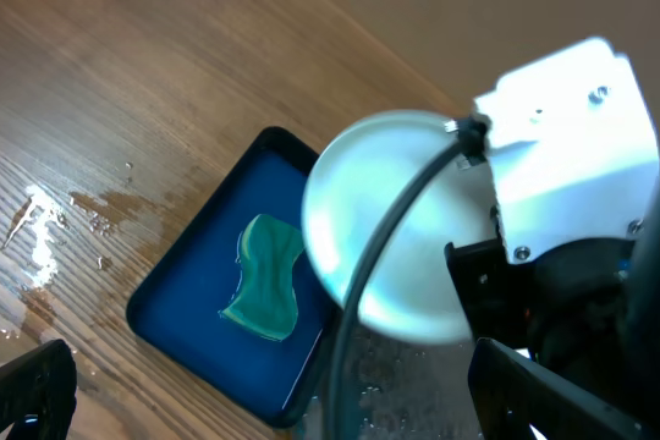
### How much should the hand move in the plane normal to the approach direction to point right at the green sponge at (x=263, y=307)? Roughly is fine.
To center the green sponge at (x=263, y=307) on the tool axis, the gripper moves 1 cm to the left and 17 cm down.

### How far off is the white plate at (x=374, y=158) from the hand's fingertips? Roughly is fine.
roughly 22 cm

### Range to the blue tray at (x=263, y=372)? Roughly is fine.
39 cm or so.

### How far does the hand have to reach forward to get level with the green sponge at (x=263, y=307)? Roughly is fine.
About 23 cm.

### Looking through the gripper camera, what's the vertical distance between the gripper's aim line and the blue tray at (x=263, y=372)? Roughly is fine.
Target offset 23 cm down.

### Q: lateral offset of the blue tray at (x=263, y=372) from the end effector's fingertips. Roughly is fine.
For the blue tray at (x=263, y=372): 1 cm to the left.

